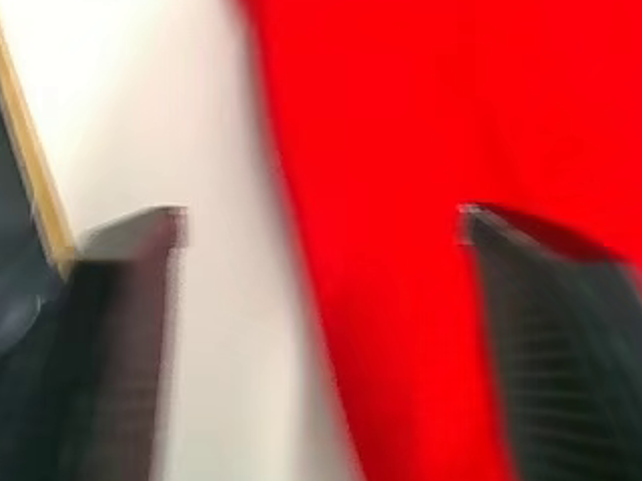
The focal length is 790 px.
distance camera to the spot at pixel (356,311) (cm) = 16.0
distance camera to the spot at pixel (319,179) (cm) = 16.9
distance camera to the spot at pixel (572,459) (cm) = 7.3
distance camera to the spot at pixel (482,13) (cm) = 18.7
